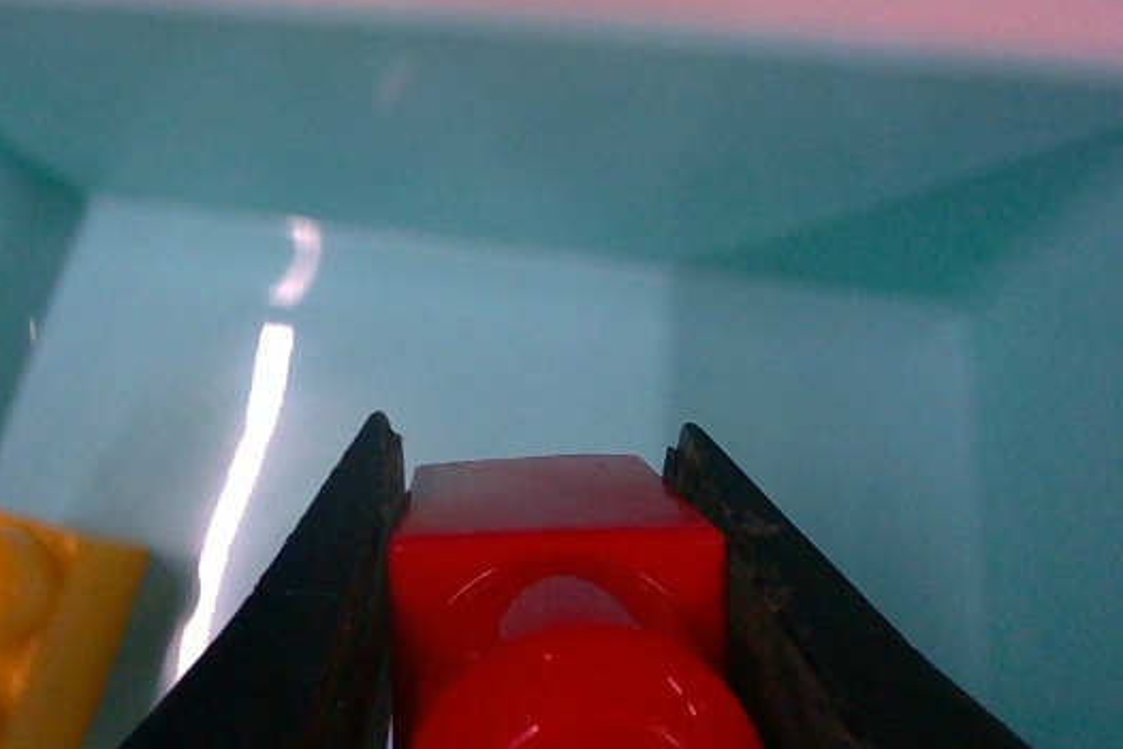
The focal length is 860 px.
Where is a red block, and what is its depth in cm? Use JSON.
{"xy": [556, 570], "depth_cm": 7.6}
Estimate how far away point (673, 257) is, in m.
0.242
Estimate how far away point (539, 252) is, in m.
0.257
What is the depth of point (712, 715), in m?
0.061
